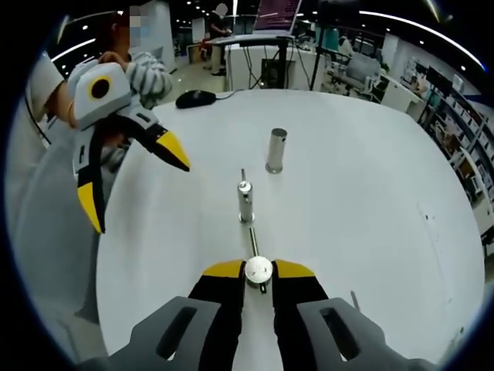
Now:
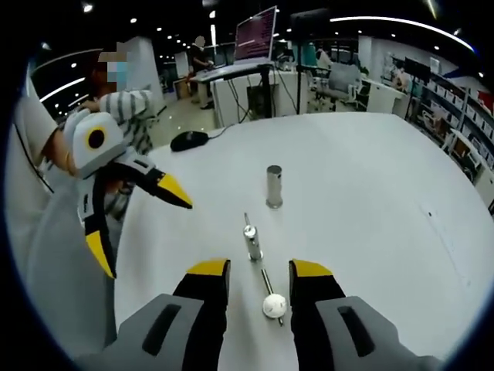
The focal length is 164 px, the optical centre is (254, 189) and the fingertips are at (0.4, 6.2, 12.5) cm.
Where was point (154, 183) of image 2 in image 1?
[154, 139]
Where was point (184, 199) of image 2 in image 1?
[182, 160]
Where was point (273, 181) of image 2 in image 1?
[276, 144]
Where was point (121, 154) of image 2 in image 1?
[124, 107]
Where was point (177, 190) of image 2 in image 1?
[176, 149]
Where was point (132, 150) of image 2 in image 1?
[137, 103]
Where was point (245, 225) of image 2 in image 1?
[240, 180]
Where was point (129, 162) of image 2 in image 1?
[131, 115]
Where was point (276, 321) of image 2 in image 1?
[258, 289]
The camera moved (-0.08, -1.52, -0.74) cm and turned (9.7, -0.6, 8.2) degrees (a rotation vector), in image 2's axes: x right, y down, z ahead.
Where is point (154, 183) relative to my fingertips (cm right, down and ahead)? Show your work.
In image 1: (154, 139)
Lens distortion: too large to triangulate
Depth ≈ 15.9 cm
Right of the camera ≈ -11.2 cm
Down from the camera ≈ -0.6 cm
From the fingertips = (right, down, depth) − fingertips = (-11.2, -0.6, 15.9) − (0.4, 6.2, 12.5) = (-11.6, -6.8, 3.4) cm
Between the fingers? no
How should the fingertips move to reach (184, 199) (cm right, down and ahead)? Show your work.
In image 1: (182, 160)
Lens distortion: too large to triangulate
Depth ≈ 16.5 cm
Right of the camera ≈ -7.5 cm
Down from the camera ≈ 1.1 cm
From the fingertips = (right, down, depth) − fingertips = (-7.5, 1.1, 16.5) − (0.4, 6.2, 12.5) = (-7.9, -5.1, 4.0) cm
Between the fingers? no
